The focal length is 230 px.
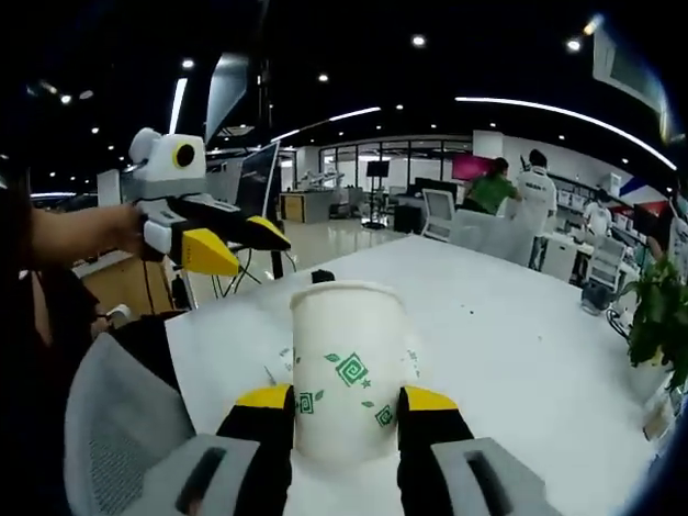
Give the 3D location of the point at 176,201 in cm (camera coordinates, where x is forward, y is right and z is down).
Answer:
(17.9, -16.4, -5.9)

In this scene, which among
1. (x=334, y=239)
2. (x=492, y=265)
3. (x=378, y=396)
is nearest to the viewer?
(x=378, y=396)

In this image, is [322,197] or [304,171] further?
[304,171]

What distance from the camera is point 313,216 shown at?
16.630 feet

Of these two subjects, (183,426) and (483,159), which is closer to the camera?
(183,426)

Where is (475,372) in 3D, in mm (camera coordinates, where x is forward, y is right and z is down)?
(324, 234, 198)

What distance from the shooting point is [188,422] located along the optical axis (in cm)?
21.8

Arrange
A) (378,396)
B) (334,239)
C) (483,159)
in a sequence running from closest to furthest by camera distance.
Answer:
(378,396), (483,159), (334,239)

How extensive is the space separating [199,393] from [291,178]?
5.93 meters

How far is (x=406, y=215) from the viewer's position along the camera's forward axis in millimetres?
4246

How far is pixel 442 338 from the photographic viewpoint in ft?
1.39

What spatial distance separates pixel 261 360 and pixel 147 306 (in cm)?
162.1

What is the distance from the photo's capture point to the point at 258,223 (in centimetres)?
19.4

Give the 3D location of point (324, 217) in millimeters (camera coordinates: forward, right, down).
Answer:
(5272, -453, -925)

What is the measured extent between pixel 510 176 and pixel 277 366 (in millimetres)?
5200

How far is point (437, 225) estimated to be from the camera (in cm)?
216.9

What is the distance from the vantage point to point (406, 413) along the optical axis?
0.245 ft

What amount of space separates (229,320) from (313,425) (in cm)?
47.7

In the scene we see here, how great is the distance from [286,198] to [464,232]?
472.0 cm

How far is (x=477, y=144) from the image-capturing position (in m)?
3.86

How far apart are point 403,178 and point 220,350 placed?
5515 mm

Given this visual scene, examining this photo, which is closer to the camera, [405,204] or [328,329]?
[328,329]

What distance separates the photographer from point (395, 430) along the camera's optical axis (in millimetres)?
85
